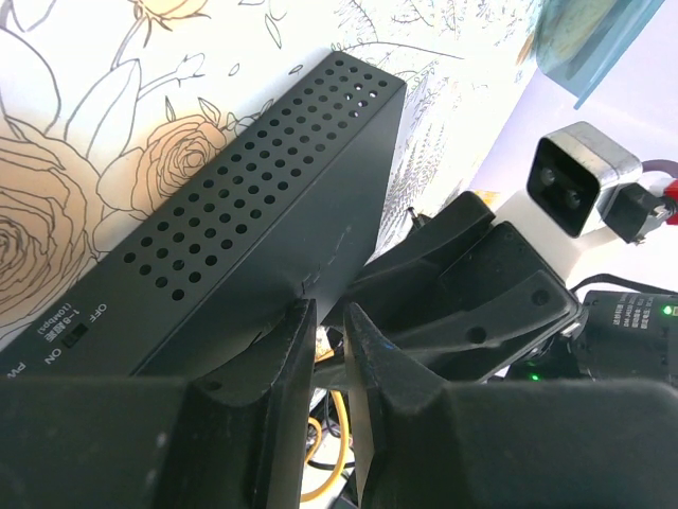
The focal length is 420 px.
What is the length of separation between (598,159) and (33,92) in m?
0.20

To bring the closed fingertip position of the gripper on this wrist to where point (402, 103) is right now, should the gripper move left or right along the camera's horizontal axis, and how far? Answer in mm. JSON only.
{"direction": "right", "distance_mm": 24}

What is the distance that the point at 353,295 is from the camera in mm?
211

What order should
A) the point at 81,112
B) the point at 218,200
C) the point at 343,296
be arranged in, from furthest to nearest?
the point at 343,296 → the point at 218,200 → the point at 81,112

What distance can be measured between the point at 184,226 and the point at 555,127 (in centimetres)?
72.5

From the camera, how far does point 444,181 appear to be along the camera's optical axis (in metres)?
0.44

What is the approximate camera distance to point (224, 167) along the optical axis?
0.341 ft

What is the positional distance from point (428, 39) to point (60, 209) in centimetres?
16.9

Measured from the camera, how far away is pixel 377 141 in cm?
12.8

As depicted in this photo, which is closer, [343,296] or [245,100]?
[245,100]

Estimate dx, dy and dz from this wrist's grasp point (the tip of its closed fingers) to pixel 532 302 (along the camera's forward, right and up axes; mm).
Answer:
(34, 91, -2)

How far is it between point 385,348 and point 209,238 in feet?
0.16

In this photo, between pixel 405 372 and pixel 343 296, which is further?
pixel 343 296

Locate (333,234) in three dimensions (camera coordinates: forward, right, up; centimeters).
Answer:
(13.8, 0.1, 0.8)

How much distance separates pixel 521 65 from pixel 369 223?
433 mm

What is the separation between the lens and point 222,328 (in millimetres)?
104

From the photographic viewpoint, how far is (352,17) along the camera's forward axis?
0.12 meters

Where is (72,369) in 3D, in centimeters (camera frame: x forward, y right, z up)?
(8.2, -5.2, -2.2)

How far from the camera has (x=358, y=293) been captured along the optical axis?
213 mm

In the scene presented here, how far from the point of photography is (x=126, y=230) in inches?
3.62

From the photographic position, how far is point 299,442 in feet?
0.32

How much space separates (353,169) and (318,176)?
0.066 ft

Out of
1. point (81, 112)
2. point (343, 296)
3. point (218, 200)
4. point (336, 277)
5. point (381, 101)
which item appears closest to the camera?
point (81, 112)

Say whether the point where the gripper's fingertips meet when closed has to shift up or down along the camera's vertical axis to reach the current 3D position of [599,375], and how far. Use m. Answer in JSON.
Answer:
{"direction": "down", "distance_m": 0.050}

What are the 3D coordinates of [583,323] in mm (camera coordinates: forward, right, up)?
(239, 147, -38)

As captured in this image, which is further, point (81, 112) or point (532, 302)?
point (532, 302)

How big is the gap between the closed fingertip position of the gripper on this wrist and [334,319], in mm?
67
